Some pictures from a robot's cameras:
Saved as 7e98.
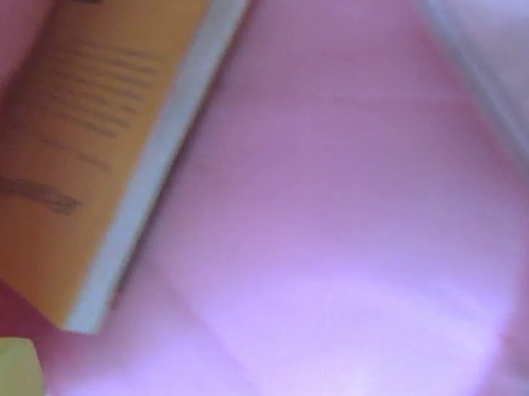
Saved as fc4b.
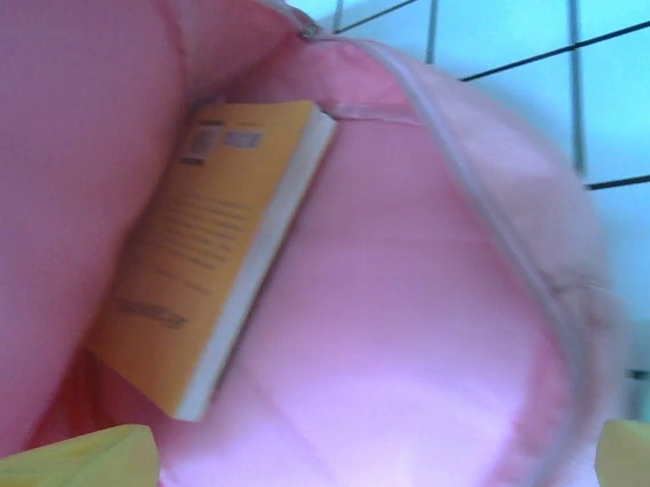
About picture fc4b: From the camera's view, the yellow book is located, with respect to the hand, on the left.
